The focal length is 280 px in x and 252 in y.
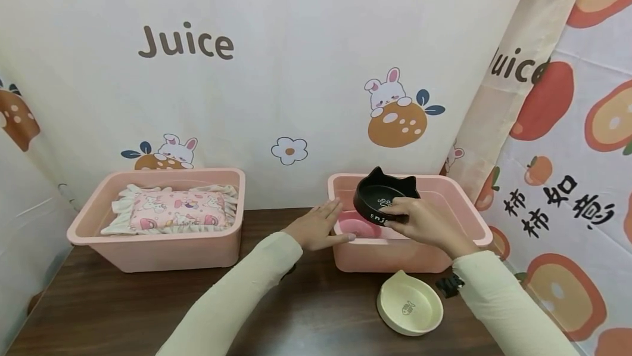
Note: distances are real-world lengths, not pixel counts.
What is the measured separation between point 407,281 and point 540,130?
40.9 cm

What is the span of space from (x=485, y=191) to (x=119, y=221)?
78.9cm

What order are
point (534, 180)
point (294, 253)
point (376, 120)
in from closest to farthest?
point (294, 253)
point (534, 180)
point (376, 120)

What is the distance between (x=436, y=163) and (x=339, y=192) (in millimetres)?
275

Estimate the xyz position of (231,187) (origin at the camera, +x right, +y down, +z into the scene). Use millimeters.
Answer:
(-216, 27, 695)

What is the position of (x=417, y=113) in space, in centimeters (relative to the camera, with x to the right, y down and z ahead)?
(22.6, -15.9, 63.5)

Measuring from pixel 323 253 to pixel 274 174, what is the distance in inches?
9.99

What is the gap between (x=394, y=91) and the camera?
597 mm

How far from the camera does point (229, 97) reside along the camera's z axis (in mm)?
557

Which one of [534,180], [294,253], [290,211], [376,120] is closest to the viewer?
[294,253]

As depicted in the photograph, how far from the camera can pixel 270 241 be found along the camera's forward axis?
1.379 ft

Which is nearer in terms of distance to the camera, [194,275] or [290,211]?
[194,275]

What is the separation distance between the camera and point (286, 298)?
1.936 feet

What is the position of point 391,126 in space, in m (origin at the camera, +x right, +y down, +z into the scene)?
(0.174, -0.131, 0.651)

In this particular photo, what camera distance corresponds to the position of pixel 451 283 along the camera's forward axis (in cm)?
42.0

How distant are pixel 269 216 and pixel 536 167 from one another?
0.609 metres

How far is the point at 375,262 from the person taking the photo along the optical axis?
0.618m

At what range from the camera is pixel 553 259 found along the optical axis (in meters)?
0.504

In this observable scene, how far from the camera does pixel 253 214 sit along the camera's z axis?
77.3cm

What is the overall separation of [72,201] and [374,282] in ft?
2.645

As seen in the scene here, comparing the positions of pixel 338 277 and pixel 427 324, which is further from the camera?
pixel 338 277

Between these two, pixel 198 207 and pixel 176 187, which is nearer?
pixel 198 207

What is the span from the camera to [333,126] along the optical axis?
623 millimetres
